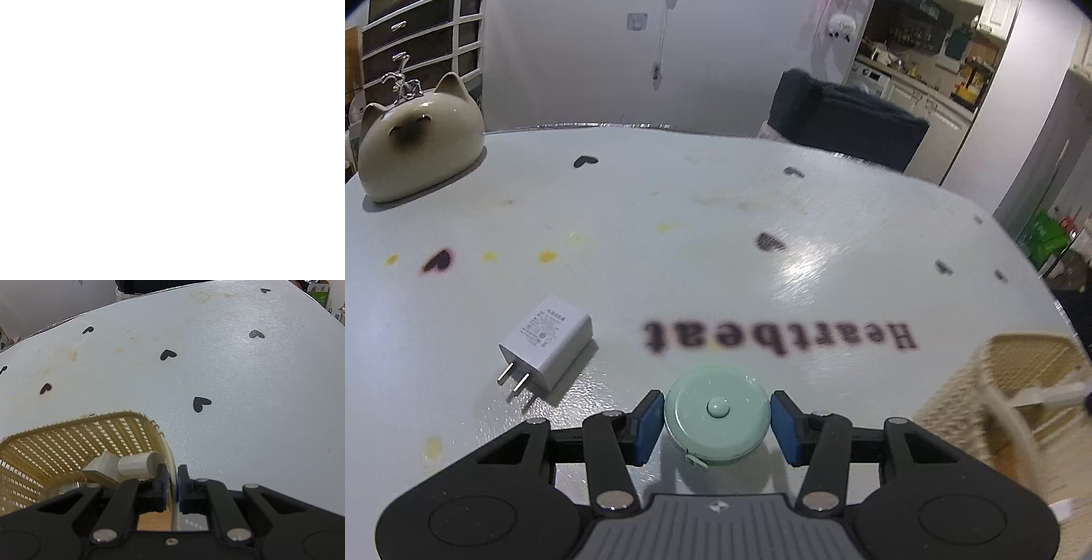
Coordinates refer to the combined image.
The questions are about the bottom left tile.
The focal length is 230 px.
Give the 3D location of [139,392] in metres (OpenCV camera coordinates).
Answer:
(-0.049, -0.041, 0.331)

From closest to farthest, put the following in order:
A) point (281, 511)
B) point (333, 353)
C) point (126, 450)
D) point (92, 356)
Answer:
point (281, 511) → point (126, 450) → point (333, 353) → point (92, 356)

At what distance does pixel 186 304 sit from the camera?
0.450m

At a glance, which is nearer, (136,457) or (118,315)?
(136,457)

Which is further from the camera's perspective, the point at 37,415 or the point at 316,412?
the point at 37,415

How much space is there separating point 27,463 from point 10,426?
0.206 metres

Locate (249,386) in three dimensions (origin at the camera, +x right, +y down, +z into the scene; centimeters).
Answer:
(10.6, -4.6, 30.3)

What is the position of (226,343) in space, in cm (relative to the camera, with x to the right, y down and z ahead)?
(9.0, -12.7, 35.8)

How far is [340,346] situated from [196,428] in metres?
0.309

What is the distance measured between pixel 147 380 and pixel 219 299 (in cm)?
26.8

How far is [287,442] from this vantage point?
24.7 cm

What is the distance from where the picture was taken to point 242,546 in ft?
0.169

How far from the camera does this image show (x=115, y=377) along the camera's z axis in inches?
14.09

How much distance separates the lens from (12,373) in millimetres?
442

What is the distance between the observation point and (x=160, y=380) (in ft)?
1.105

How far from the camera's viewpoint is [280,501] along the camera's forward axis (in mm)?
71

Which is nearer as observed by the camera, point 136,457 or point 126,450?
point 136,457

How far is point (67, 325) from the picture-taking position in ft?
1.651

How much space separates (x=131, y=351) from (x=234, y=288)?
30.2cm

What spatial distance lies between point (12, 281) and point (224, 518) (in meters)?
1.342

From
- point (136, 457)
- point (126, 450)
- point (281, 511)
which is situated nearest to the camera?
point (281, 511)

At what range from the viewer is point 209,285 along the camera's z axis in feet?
1.606

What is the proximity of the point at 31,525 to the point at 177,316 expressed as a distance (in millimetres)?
445
